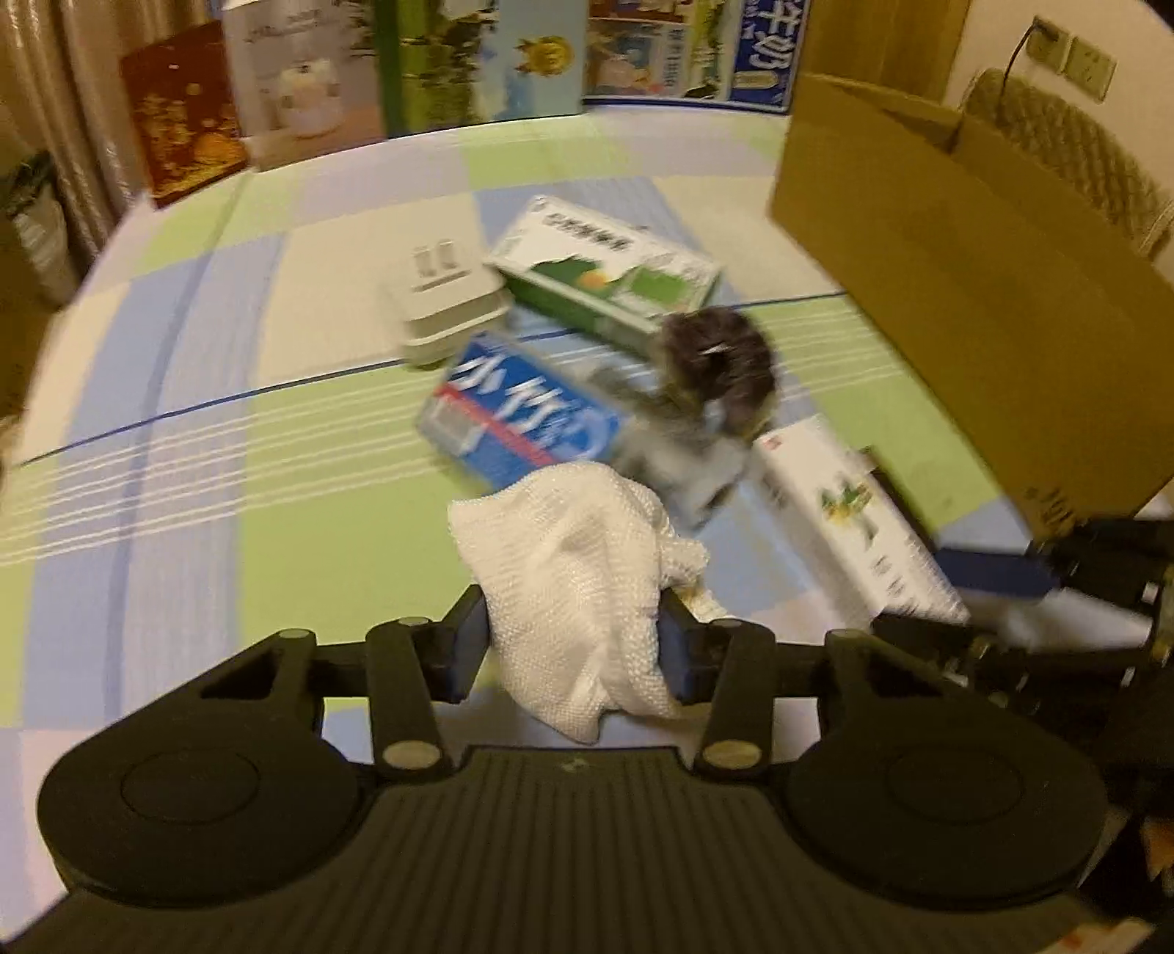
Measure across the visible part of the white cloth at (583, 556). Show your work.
True size ≈ 7.1 cm
Edge pixels: (553, 466), (637, 714)
Apparent size = √((637 - 553)² + (714 - 466)²) = 262 px
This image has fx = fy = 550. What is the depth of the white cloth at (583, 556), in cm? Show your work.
Distance from the camera = focal length · true size / apparent size = 550 · 7.1 / 262 = 14.9 cm
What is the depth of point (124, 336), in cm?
27.5
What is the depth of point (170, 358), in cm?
26.5
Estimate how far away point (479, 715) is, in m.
0.17
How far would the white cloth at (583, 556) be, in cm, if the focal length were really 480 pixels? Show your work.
Distance from the camera = focal length · true size / apparent size = 480 · 7.1 / 262 = 13.0 cm
